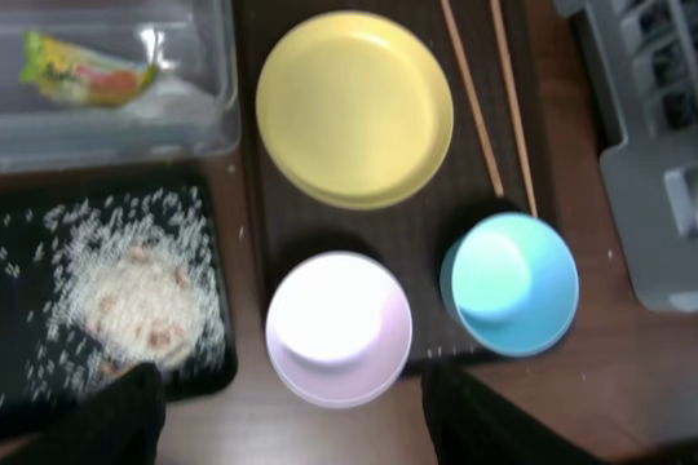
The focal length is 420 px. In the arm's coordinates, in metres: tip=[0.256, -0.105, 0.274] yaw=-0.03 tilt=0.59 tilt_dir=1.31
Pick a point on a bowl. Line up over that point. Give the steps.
Bowl: at (509, 284)
Where the gripper would land: (240, 308)
Error right in the image ≈ 0.257 m
Error up in the image ≈ 0.023 m
Image right, in the arm's axes = (cos(yaw), sin(yaw)) = (cos(-0.03), sin(-0.03)) = (1.000, -0.030)
Image up, in the arm's axes = (-sin(yaw), cos(yaw)) = (0.030, 1.000)
Move = error right * image right + error up * image up = 0.257 * (1.000, -0.030) + 0.023 * (0.030, 1.000) = (0.258, 0.015) m
Goal = tip + move = (0.256, -0.105) + (0.258, 0.015) = (0.514, -0.090) m
Length of the move = sqrt(0.258^2 + 0.015^2) = 0.258 m
Lined up before moving (within 0.02 m)? 0.258 >= 0.02, so no
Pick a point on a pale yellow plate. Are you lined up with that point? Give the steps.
Pale yellow plate: at (354, 105)
Where the gripper would land: (240, 308)
Error right in the image ≈ 0.103 m
Error up in the image ≈ 0.191 m
Image right, in the arm's axes = (cos(yaw), sin(yaw)) = (cos(-0.03), sin(-0.03)) = (1.000, -0.030)
Image up, in the arm's axes = (-sin(yaw), cos(yaw)) = (0.030, 1.000)
Move = error right * image right + error up * image up = 0.103 * (1.000, -0.030) + 0.191 * (0.030, 1.000) = (0.109, 0.188) m
Goal = tip + move = (0.256, -0.105) + (0.109, 0.188) = (0.365, 0.083) m
Length of the move = sqrt(0.109^2 + 0.188^2) = 0.217 m
Lined up (within 0.02 m)? 0.217 >= 0.02, so no
